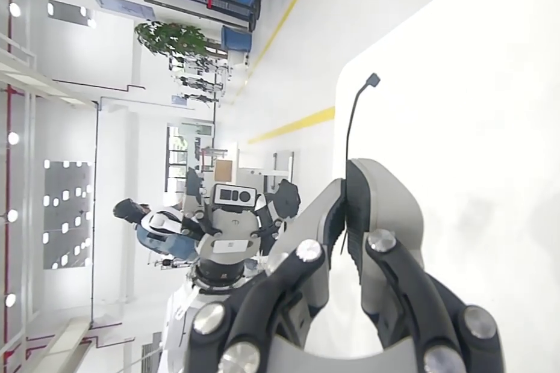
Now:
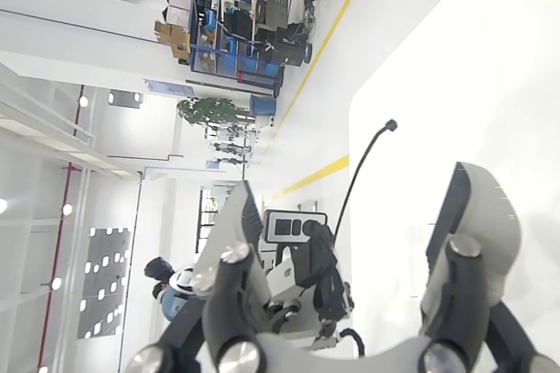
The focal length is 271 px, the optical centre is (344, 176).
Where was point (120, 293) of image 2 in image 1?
[86, 227]
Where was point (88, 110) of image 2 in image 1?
[22, 22]
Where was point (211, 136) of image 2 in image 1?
[176, 67]
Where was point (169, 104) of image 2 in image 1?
[125, 25]
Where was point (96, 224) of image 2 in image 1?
[49, 155]
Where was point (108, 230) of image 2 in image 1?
[65, 163]
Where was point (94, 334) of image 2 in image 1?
[61, 265]
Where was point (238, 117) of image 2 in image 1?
[207, 50]
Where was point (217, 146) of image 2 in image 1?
[183, 80]
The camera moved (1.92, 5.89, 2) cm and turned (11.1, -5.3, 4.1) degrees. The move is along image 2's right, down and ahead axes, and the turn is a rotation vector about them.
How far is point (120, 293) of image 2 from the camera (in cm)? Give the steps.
Same point in image 1: (86, 227)
Lens distortion: small
Without the rotation = (86, 227) rotated by (-11.1, 5.3, -4.1) degrees = (122, 295)
Disparity in x = 122 − 120 = 2 px, too small to triangulate
Estimated depth ≈ 565.5 cm
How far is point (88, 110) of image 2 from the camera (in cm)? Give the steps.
Same point in image 1: (22, 22)
Lens distortion: small
Without the rotation = (22, 22) rotated by (-11.1, 5.3, -4.1) degrees = (89, 114)
Disparity in y = 114 − 110 = 4 px, too small to triangulate
Estimated depth ≈ 571.4 cm
